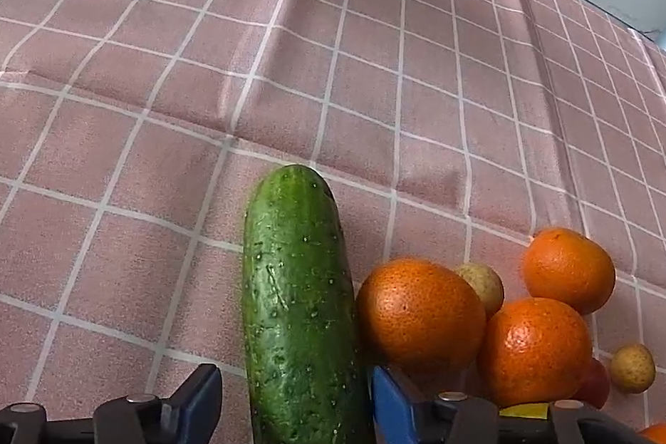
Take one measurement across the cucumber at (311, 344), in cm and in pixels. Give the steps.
Physical span ≈ 3.5 cm
Edge pixels: (246, 353), (358, 339)
Span in the image = √((358 - 246)² + (353 - 339)²) = 113 px
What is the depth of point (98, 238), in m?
0.188
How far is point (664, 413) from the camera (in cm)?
21.7
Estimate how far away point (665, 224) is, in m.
0.289
